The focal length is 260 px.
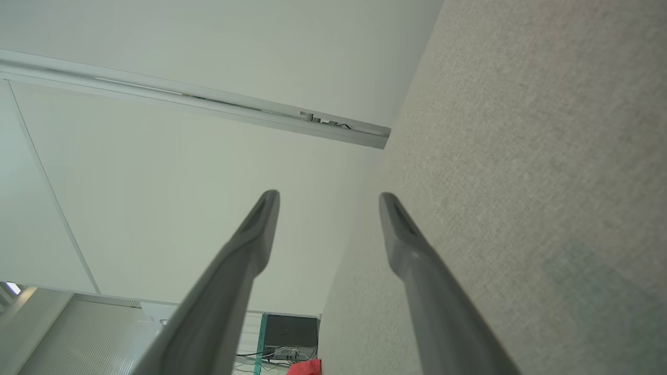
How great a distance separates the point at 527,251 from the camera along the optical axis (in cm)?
14.2

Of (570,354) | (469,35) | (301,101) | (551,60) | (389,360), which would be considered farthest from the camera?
(301,101)

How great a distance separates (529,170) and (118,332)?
325.1 centimetres

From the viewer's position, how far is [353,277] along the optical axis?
1.435ft

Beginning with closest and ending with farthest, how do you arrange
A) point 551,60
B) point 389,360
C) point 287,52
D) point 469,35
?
point 551,60
point 469,35
point 389,360
point 287,52

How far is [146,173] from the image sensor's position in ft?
2.512

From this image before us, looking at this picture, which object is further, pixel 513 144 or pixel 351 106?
pixel 351 106

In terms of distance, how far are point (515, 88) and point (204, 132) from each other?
71.6cm

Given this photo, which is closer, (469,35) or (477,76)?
(477,76)

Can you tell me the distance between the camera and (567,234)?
12.3cm

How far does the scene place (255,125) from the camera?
27.17 inches

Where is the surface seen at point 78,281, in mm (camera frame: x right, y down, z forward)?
(-1109, 426, 1060)

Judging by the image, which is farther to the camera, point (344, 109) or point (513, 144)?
point (344, 109)

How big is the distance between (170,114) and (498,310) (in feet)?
2.573

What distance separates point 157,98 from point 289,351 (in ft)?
6.935

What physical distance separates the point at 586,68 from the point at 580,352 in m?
0.140

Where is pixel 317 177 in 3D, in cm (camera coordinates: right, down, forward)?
(-4.6, -2.1, 78.8)

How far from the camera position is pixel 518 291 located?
143 mm

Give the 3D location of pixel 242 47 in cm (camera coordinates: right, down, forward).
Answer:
(-20.9, -32.0, 59.0)

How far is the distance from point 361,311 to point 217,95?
60.6cm

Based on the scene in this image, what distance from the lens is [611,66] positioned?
114 mm

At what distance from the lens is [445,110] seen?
0.804 ft

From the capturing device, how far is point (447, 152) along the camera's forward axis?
8.96 inches
